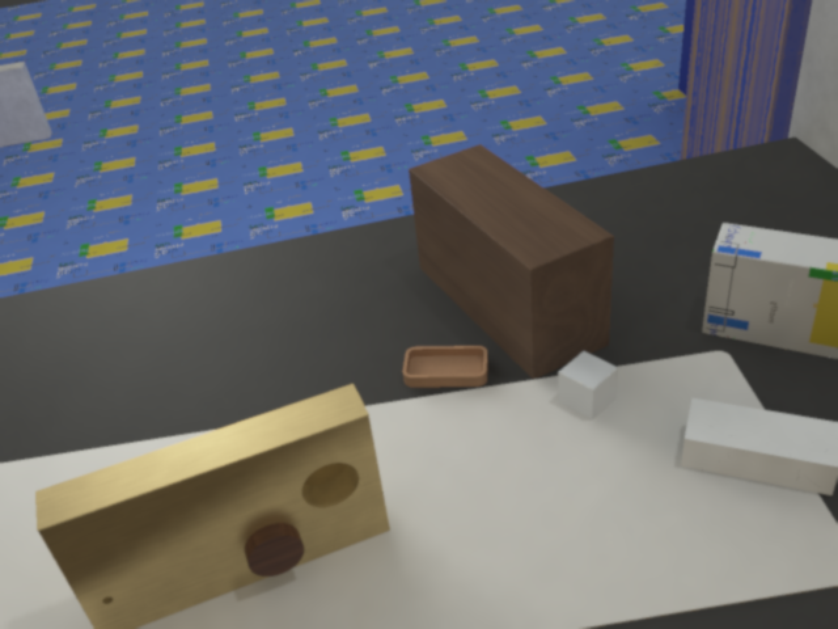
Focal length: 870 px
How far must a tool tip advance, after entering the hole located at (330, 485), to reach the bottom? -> 0.020 meters
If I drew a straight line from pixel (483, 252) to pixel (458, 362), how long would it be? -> 0.094 meters
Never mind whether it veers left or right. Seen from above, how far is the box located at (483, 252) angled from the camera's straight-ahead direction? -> 24 degrees
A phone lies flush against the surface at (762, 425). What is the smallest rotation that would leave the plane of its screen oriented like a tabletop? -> 0 degrees
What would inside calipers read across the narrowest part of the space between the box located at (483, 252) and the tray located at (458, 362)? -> 0.017 meters
